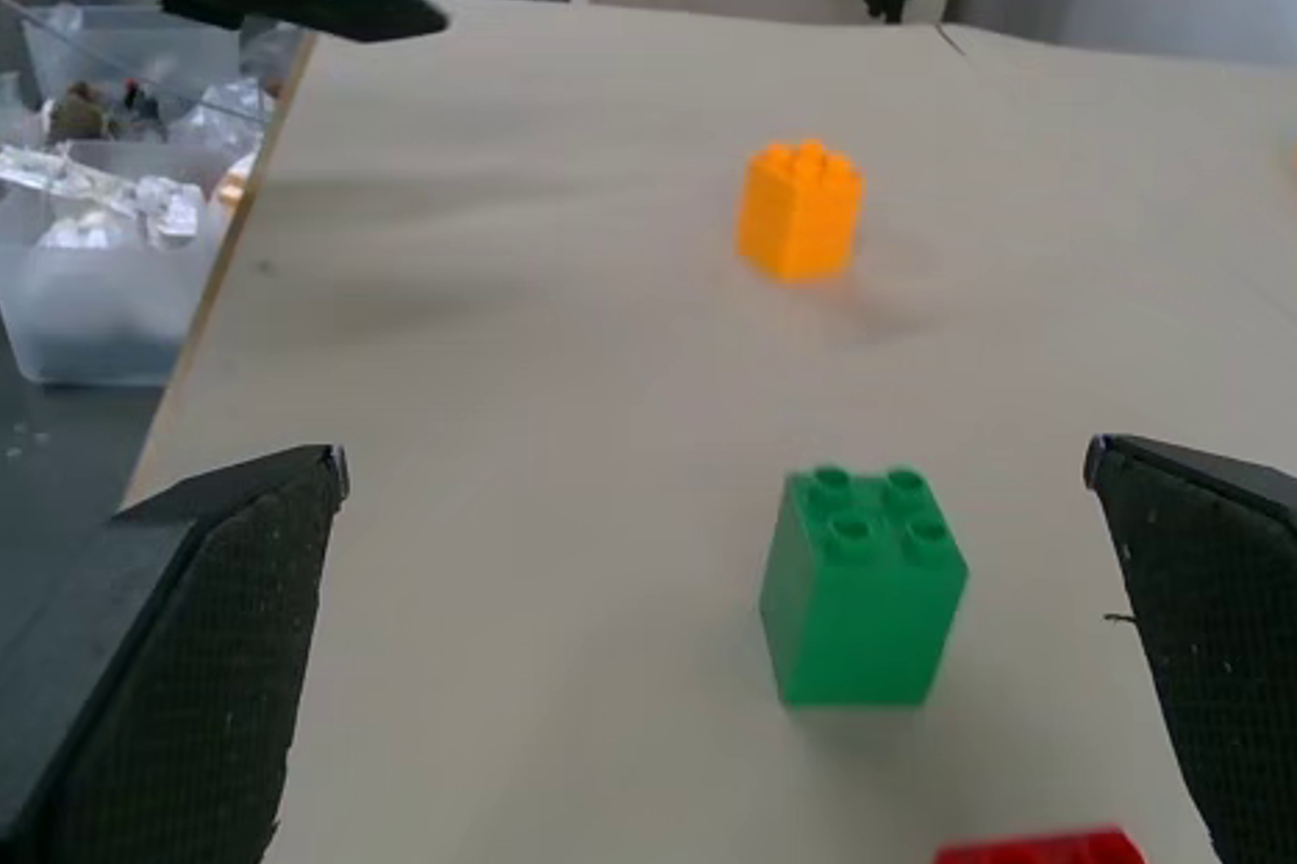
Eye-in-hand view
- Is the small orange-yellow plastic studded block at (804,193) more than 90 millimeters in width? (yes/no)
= No
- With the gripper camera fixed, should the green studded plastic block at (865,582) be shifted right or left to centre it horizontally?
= left
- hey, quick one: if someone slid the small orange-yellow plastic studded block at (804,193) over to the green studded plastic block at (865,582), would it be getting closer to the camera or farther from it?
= closer
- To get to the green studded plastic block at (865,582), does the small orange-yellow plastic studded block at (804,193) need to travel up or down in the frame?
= down
